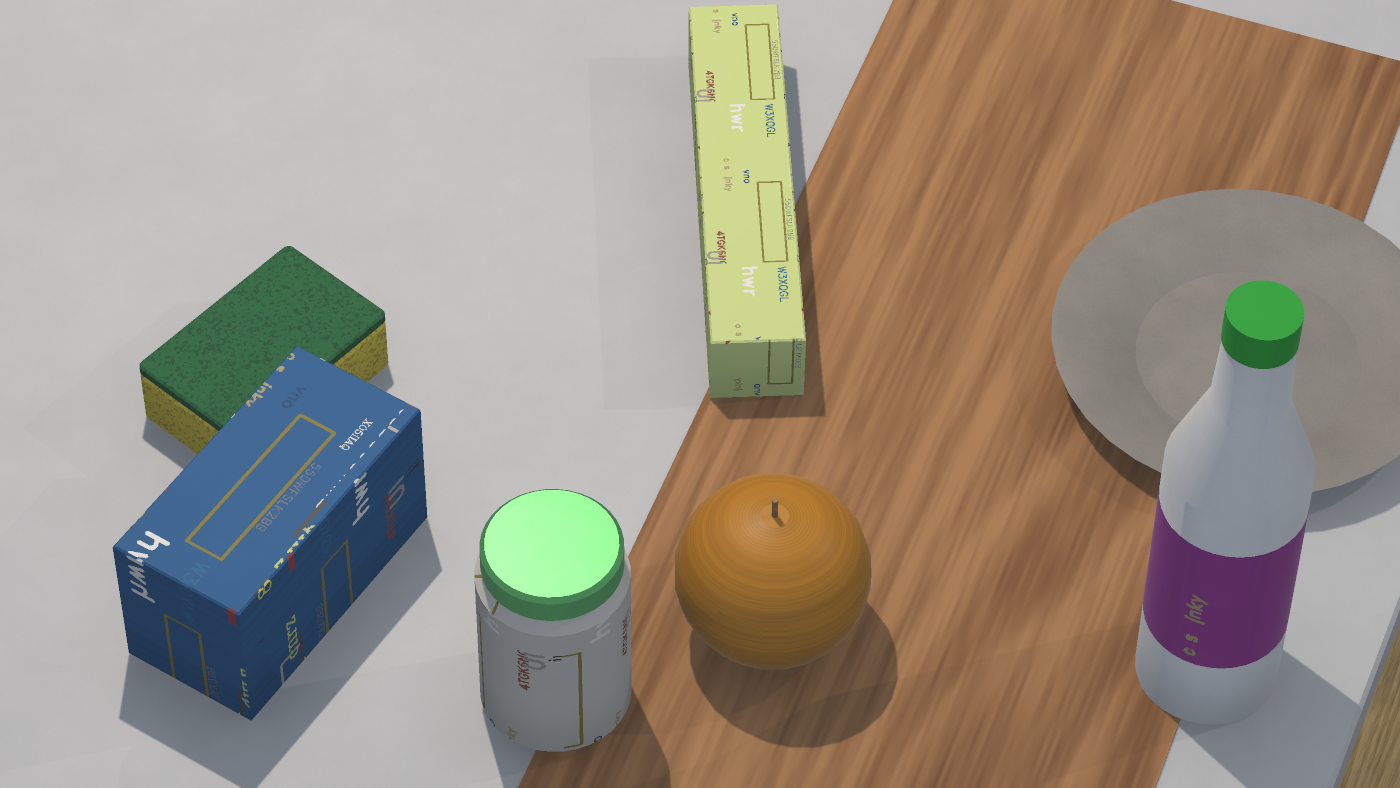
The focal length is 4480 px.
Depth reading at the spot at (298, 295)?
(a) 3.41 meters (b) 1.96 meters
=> b
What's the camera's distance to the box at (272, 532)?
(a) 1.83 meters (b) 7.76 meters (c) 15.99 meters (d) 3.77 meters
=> a
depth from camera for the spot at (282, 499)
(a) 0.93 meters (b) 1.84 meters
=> b
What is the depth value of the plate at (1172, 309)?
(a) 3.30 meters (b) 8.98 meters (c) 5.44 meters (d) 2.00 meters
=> d
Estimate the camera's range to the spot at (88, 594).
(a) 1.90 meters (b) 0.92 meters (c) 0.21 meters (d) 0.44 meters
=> a
